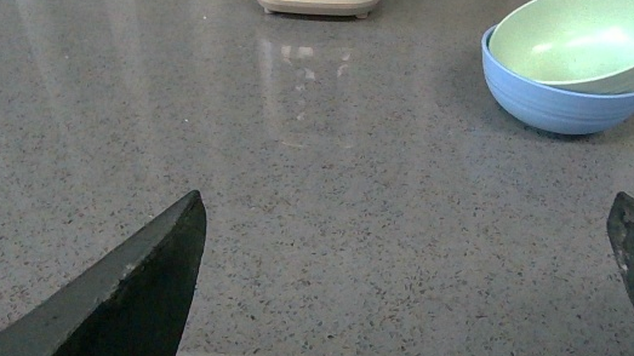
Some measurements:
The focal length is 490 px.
Q: Determine whether the blue bowl at (549, 109) or the green bowl at (598, 39) is closer to the gripper's fingertip.
A: The blue bowl
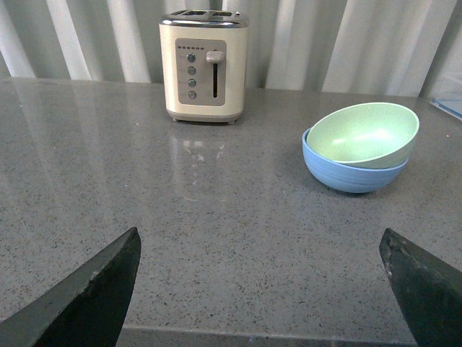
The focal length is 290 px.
Q: Determine whether the toaster at (203, 43) or the blue bowl at (342, 177) is closer to the gripper's fingertip.
A: The blue bowl
